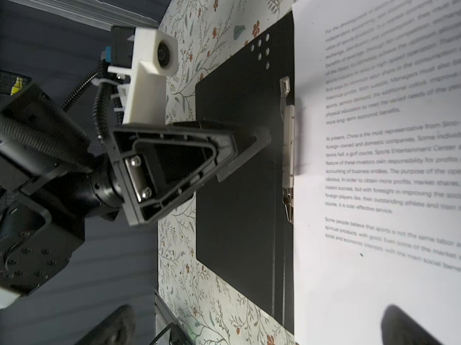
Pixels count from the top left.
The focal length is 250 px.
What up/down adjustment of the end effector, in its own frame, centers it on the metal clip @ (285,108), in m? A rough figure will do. up by 0.04 metres
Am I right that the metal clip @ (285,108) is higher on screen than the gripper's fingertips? yes
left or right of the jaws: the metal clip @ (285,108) right
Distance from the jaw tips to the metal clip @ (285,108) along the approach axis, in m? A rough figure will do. 0.18 metres
